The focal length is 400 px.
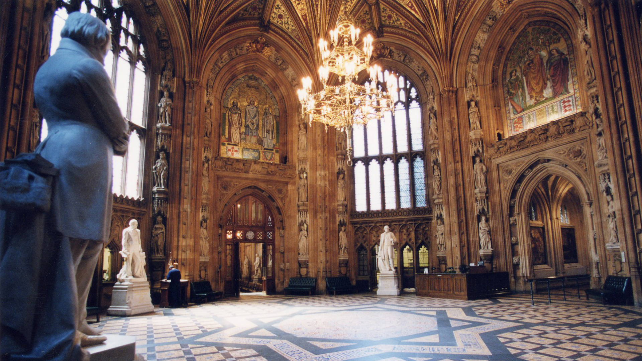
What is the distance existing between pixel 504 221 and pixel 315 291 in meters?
8.93

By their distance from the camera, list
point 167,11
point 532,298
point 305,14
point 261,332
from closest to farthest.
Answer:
point 261,332, point 532,298, point 167,11, point 305,14

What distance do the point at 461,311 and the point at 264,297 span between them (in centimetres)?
882

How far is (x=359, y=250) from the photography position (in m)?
20.9

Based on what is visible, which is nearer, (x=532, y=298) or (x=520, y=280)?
(x=532, y=298)

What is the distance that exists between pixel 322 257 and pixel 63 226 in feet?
55.5

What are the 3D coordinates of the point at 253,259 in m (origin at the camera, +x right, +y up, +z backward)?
(-4.05, -4.73, -23.92)

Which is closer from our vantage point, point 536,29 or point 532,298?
point 532,298

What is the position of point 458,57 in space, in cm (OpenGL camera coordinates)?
(659, 587, -1911)

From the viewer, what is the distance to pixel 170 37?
1667 cm

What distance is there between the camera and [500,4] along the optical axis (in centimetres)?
1753

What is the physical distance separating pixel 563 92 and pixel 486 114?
3.30 meters

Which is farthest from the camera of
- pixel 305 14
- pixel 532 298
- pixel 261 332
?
pixel 305 14

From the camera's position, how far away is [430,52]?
19938 mm

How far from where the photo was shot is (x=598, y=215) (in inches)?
547

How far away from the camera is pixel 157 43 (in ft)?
55.0

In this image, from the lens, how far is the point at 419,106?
21406 millimetres

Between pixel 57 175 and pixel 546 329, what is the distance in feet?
28.8

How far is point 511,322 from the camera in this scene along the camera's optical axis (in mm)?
9070

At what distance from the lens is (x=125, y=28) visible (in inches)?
608

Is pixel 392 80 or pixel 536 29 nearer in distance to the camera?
pixel 392 80

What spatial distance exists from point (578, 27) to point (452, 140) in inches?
255

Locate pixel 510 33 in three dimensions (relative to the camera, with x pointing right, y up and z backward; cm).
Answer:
(863, 671, -1823)
